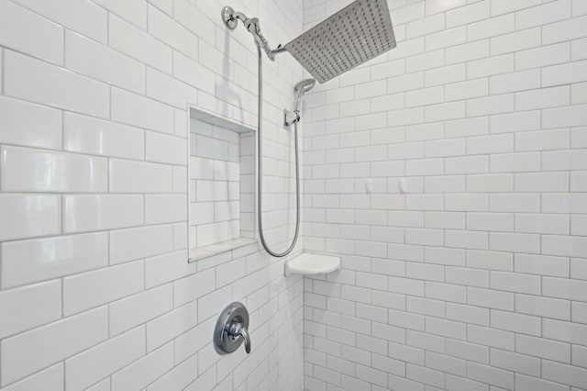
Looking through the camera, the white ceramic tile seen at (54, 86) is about 44.4 cm away.
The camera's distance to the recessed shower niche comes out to 81.8 cm.
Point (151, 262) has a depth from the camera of 56.0 cm.
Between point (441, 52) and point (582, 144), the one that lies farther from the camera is point (441, 52).
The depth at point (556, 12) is 77.5 cm.
